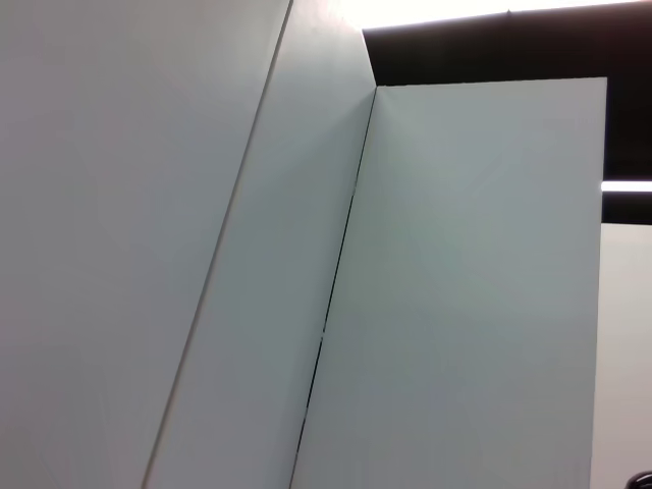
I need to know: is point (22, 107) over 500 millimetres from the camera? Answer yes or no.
no

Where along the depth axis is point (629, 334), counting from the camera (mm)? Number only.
3076

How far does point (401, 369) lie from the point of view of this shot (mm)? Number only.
928

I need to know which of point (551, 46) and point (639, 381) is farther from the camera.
point (551, 46)

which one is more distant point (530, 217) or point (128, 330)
point (530, 217)

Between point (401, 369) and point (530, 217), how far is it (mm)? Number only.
314

